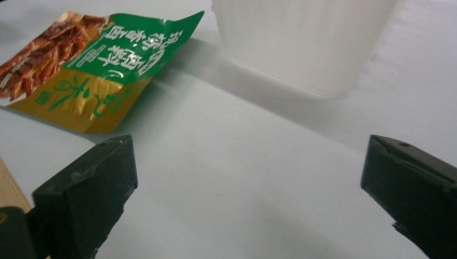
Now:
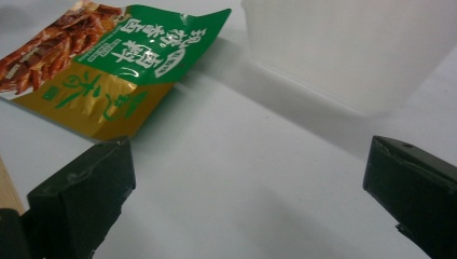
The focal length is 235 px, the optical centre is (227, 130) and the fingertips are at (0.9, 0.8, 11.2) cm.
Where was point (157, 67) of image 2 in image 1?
[141, 67]
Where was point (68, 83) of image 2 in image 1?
[59, 87]
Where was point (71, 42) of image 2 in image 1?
[59, 51]
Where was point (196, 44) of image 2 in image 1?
[174, 44]
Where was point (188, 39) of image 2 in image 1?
[167, 41]
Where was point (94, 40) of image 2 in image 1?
[81, 47]
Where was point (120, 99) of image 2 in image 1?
[108, 98]
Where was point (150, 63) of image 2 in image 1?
[134, 64]
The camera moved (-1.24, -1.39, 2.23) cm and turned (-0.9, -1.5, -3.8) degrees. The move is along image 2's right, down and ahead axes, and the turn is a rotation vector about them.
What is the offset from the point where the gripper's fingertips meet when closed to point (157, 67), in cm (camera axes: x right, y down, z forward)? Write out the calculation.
Same point in image 1: (141, 67)
Lens distortion: small
With the camera's turn undone = (141, 67) rotated by (0.9, 1.5, 3.8) degrees = (152, 58)
Shift in y = 58 - 67 = -9 px, too small to triangulate
Estimated depth ≈ 20.8 cm
Right of the camera = (x - centre x) × depth / focal length = (157 - 227) × 20.8 / 235 = -6.2 cm
Down from the camera = (y - centre y) × depth / focal length = (67 - 130) × 20.8 / 235 = -5.6 cm
From the fingertips = (right, down, depth) - fingertips = (-6.2, -5.6, 20.8) - (0.9, 0.8, 11.2) = (-7.1, -6.4, 9.6) cm
Would closing now pinch that exact spot? no
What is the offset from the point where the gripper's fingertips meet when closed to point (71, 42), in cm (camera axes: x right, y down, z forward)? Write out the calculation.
Same point in image 1: (59, 51)
Lens distortion: small
With the camera's turn undone = (59, 51) rotated by (0.9, 1.5, 3.8) degrees = (73, 38)
Shift in y = 38 - 42 = -4 px, too small to triangulate
Estimated depth ≈ 24.5 cm
Right of the camera ≈ -16.5 cm
Down from the camera ≈ -9.2 cm
From the fingertips = (right, down, depth) - fingertips = (-16.5, -9.2, 24.5) - (0.9, 0.8, 11.2) = (-17.4, -10.0, 13.3) cm
Would closing now pinch that exact spot? no
